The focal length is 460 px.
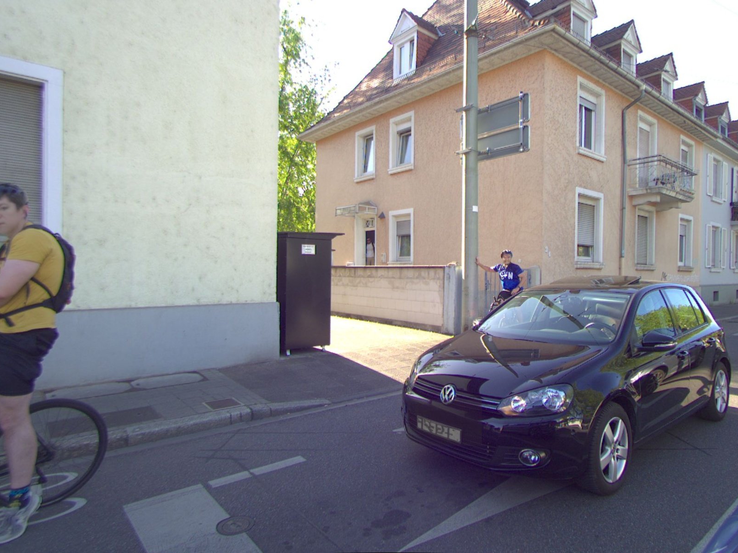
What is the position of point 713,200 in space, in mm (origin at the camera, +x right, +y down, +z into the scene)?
(15965, -3382, 20421)

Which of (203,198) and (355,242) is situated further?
(355,242)

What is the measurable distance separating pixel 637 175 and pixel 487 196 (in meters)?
6.19

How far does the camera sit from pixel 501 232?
42.6 feet

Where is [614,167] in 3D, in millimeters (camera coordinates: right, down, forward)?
(7803, -3341, 14181)

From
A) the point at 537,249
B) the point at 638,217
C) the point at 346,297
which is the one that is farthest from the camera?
the point at 638,217

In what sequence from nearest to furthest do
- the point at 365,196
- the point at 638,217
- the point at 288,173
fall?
the point at 638,217 < the point at 365,196 < the point at 288,173

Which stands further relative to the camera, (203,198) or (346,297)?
(346,297)

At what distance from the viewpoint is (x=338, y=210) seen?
19.7 metres

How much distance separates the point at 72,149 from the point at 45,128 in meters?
0.32

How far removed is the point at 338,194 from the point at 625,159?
10973 millimetres

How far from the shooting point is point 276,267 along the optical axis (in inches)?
302

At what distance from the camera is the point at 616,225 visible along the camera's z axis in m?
14.4

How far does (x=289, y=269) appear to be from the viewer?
24.6 ft

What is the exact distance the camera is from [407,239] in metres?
16.9

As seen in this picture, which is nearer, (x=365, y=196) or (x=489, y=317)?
(x=489, y=317)

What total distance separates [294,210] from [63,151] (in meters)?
22.7

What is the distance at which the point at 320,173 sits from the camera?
2084 centimetres

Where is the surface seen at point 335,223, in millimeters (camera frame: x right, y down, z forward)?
(-1457, -2206, 19882)

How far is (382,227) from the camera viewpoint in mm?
17268

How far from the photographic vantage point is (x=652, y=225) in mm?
16507

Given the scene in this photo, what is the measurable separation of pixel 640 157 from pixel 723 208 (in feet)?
32.0

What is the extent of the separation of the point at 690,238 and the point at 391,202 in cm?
1325
